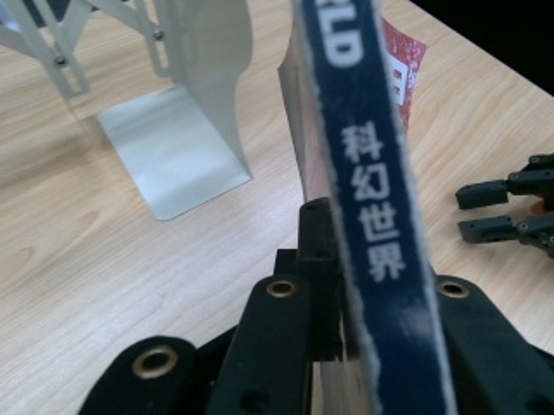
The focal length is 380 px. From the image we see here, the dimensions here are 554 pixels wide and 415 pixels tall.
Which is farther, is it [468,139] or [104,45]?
[104,45]

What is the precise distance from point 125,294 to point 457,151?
0.32 meters

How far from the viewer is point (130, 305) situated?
26.7cm

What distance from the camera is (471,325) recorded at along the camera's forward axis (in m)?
0.06

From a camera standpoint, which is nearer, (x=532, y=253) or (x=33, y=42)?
(x=33, y=42)

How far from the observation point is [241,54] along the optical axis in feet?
0.78

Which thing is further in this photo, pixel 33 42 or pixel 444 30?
pixel 444 30

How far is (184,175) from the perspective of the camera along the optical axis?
0.32 metres

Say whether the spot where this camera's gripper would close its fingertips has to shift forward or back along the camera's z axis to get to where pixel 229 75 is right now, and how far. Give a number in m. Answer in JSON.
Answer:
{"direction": "forward", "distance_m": 0.156}

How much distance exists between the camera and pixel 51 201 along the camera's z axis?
0.31 metres

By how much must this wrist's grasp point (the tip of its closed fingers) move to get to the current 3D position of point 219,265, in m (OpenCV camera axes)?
(-0.062, 0.036, 0.173)

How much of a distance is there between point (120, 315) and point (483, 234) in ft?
0.89

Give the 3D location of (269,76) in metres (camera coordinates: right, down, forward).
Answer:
(-0.008, -0.137, 0.394)

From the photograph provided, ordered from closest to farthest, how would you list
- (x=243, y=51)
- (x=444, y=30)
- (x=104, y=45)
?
(x=243, y=51), (x=104, y=45), (x=444, y=30)

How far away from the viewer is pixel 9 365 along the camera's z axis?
0.25 meters

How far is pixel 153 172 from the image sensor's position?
32.4 cm

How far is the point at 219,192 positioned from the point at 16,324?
6.36 inches

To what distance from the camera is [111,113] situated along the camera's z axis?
355 millimetres

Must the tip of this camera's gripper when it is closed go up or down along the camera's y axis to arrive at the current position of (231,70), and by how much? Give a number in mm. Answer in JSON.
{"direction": "up", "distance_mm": 102}

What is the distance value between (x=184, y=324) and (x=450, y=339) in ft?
0.75

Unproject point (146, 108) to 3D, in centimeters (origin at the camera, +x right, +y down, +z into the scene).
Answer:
(-12.1, -9.3, 36.0)

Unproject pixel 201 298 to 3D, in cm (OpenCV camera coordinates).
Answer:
(-5.3, 6.5, 27.2)

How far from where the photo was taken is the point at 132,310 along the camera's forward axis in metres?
0.27

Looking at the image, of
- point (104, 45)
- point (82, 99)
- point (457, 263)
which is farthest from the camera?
point (104, 45)

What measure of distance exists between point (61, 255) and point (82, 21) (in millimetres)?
174

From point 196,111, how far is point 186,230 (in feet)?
0.41

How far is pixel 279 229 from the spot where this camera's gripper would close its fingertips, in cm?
19.1
